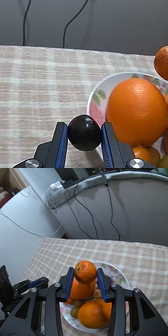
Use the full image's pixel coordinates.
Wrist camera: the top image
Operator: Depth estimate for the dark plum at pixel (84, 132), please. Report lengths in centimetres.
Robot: approximately 11 centimetres
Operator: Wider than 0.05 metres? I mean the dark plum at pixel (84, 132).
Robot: nope
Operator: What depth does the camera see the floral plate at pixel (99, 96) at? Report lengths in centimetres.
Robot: approximately 21 centimetres
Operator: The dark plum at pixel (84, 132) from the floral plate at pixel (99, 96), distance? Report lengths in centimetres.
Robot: approximately 10 centimetres
